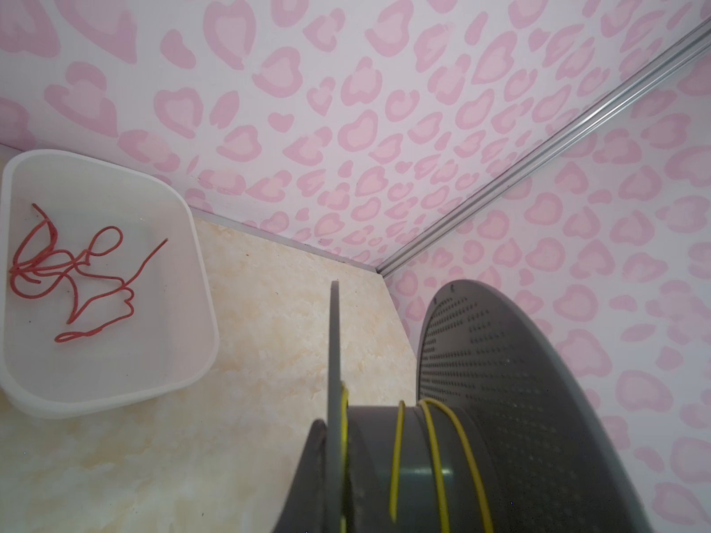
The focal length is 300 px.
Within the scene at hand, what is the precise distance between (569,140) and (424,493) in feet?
2.601

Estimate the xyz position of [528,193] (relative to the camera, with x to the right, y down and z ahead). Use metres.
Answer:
(0.402, -0.159, 0.736)

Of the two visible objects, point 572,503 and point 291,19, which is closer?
point 572,503

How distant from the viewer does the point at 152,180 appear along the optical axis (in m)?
0.346

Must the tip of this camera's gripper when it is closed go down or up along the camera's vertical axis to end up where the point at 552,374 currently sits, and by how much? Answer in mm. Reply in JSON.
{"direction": "up", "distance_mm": 22}

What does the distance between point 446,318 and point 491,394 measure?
0.165 ft

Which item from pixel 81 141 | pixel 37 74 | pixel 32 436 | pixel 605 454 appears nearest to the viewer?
pixel 605 454

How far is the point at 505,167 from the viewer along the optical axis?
2.405 ft

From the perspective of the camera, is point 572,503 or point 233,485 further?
point 233,485

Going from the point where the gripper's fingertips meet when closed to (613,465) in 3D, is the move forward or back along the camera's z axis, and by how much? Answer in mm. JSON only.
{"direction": "back", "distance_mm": 20}

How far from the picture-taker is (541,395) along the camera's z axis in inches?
3.67

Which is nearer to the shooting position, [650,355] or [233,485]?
[233,485]

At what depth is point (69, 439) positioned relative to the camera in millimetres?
231

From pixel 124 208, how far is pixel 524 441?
0.438 m

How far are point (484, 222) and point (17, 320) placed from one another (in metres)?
0.838

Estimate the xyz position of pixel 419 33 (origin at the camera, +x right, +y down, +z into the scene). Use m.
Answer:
(0.085, -0.295, 0.414)

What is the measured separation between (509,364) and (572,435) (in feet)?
0.094

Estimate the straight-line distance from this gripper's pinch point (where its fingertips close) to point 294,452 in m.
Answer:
0.347

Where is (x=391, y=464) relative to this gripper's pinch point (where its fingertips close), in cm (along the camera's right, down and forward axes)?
(2.2, 2.2, 2.5)

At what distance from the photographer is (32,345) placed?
23.6cm

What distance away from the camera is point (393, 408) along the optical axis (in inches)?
5.49

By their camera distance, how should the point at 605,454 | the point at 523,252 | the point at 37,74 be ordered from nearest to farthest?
the point at 605,454 < the point at 37,74 < the point at 523,252

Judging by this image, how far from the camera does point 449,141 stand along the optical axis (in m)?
0.601

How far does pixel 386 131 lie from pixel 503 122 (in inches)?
10.10

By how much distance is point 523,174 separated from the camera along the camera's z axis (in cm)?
73.0

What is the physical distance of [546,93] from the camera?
592 mm

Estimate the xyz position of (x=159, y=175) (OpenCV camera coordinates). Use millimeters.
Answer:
(-290, -126, 419)
